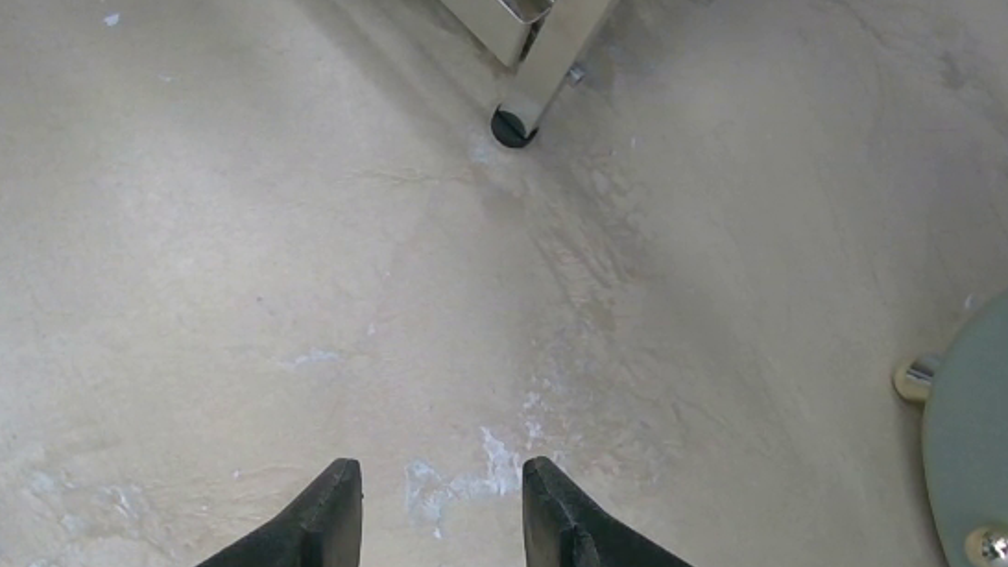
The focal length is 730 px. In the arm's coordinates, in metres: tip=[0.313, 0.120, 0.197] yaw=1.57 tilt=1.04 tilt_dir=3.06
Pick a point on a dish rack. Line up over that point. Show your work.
Dish rack: at (538, 19)
Spot straight below the gripper: (384, 484)
Gap right in the image ~ 0.055 m
Gap up in the image ~ 0.185 m
Image right, in the arm's axes = (cos(yaw), sin(yaw)) = (cos(1.57), sin(1.57)) = (0.001, 1.000)
Image up, in the arm's axes = (-sin(yaw), cos(yaw)) = (-1.000, 0.001)
Move = gap right * image right + gap up * image up = 0.055 * (0.001, 1.000) + 0.185 * (-1.000, 0.001) = (-0.185, 0.055) m
Goal = tip + move = (0.313, 0.120) + (-0.185, 0.055) = (0.128, 0.175) m
Length of the move = sqrt((-0.185)**2 + 0.055**2) = 0.193 m
Lined up before moving (within 0.02 m)? 0.193 >= 0.02, so no
